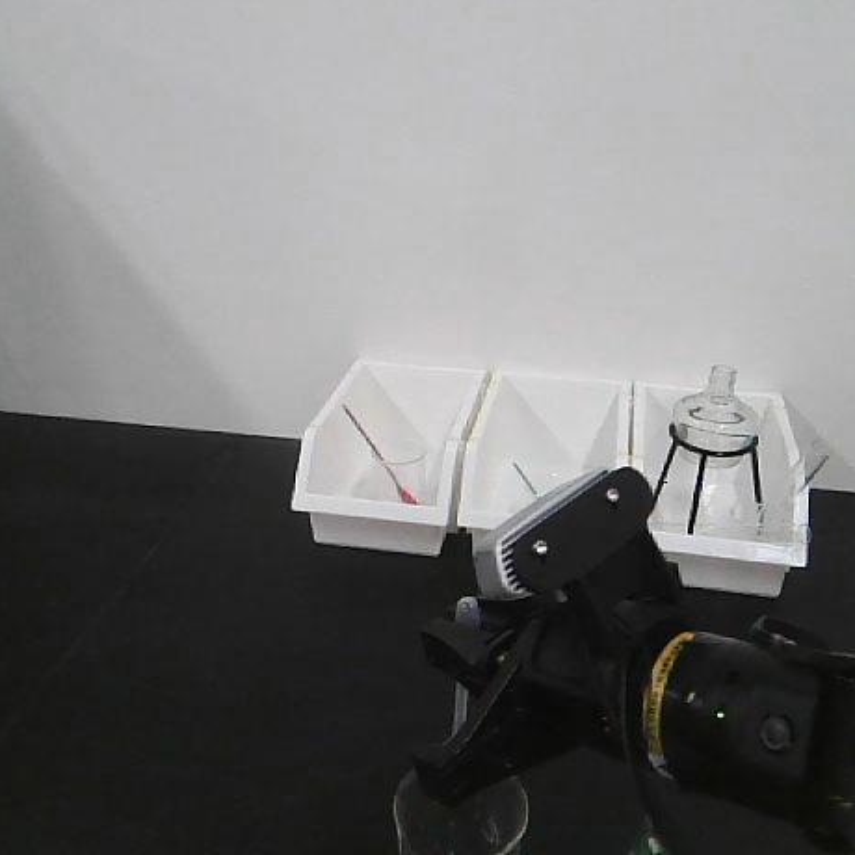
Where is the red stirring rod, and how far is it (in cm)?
(406, 497), 99.4 cm
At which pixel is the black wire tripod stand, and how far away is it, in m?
(751, 447), 0.953 m
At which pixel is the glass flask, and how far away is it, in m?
(714, 426), 0.847 m
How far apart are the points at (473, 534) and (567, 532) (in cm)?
50.6
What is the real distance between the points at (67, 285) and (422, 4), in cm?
54.5
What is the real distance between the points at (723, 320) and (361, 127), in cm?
43.1
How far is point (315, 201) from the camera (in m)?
0.996
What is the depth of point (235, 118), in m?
0.982
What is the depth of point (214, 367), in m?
1.104
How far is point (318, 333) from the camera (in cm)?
106.2
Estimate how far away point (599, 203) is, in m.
0.941
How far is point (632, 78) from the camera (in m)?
0.889
